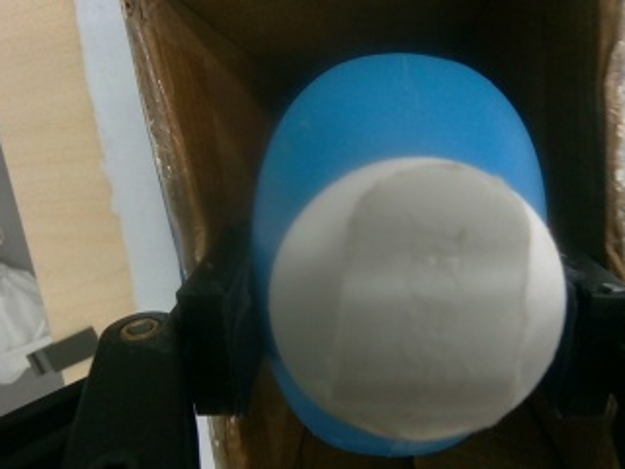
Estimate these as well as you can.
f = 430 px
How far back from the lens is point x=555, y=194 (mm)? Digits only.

87

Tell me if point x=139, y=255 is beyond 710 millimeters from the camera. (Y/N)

N

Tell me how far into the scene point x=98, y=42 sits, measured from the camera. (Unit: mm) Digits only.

273

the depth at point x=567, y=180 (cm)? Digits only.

8.5

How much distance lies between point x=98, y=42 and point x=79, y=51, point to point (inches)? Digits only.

0.9

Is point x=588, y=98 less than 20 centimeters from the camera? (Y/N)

Y

